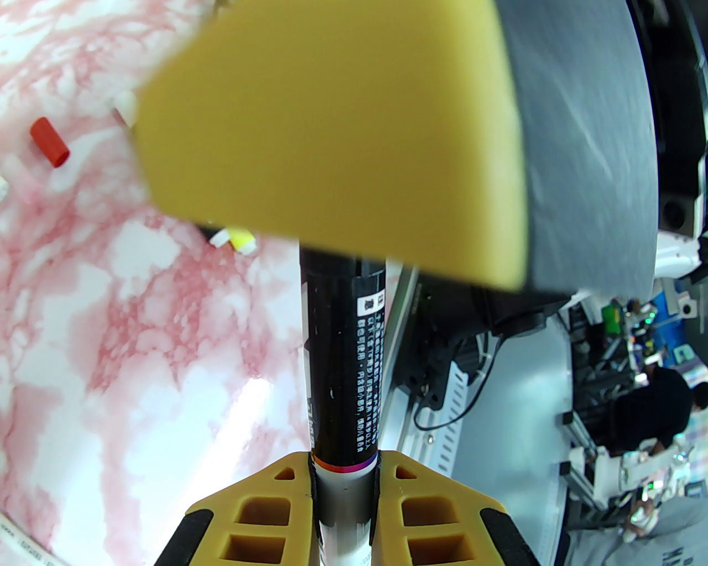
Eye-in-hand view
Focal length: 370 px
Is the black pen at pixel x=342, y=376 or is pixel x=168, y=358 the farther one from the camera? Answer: pixel x=168, y=358
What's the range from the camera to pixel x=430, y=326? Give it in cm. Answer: 36.5
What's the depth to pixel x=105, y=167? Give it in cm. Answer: 20.1
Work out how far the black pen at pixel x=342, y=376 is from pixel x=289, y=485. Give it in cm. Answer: 3.2
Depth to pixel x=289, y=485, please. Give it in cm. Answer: 7.4
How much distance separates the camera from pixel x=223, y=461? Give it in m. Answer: 0.198
